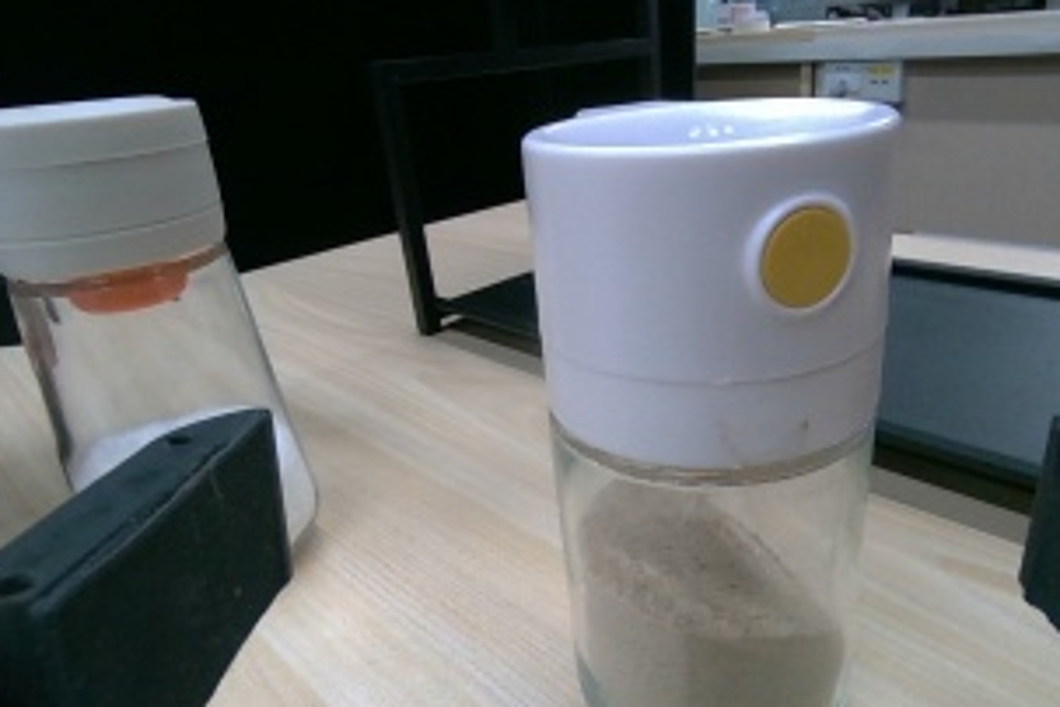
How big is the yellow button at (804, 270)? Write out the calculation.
Real size ≈ 1.4 cm
Edges: (804, 208), (804, 306)
Size in pixels = 306 - 208 = 98 px
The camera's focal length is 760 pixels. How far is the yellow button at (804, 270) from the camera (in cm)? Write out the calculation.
Distance from the camera = focal length · real size / size in pixels = 760 · 1.4 / 98 = 10.9 cm
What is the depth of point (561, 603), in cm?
21.4
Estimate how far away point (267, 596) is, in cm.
8.9
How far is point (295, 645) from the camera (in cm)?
20.7
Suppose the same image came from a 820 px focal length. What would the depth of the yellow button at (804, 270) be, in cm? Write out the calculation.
Distance from the camera = focal length · real size / size in pixels = 820 · 1.4 / 98 = 11.7 cm
